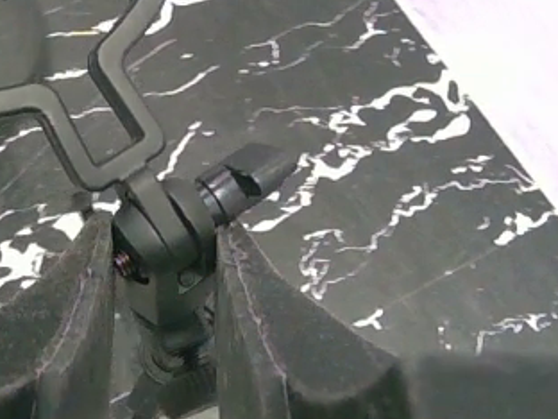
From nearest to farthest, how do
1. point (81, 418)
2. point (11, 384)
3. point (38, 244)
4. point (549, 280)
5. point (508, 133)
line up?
point (11, 384), point (81, 418), point (38, 244), point (549, 280), point (508, 133)

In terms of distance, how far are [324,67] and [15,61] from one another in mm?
177

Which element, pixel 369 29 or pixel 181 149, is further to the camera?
pixel 369 29

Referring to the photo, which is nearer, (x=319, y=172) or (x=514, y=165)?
(x=319, y=172)

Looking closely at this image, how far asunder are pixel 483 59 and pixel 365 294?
156 mm

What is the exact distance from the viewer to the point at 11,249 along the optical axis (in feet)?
1.081

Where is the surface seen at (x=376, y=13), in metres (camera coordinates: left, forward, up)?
(-0.060, 0.440, 0.122)

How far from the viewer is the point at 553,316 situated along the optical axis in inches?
15.36

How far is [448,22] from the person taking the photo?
0.427 meters

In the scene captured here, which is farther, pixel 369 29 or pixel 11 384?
pixel 369 29

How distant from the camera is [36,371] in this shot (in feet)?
0.236

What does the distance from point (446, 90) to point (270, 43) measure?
4.25 inches

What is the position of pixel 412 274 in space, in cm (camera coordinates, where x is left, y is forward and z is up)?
(-6.7, 37.9, -3.3)

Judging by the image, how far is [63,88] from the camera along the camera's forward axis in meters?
0.368

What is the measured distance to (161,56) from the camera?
15.40 inches

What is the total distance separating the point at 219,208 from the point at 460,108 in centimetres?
31.9

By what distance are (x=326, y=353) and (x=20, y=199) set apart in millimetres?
292

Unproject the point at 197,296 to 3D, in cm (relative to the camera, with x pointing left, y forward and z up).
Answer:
(1.7, 14.5, -1.8)

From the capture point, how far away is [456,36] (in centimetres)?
42.6

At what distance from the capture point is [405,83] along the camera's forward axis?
42.5 centimetres

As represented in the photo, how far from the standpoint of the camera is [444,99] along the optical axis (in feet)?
1.403

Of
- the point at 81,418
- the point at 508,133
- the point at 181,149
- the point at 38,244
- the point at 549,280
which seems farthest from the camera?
the point at 508,133

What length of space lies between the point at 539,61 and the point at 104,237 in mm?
319
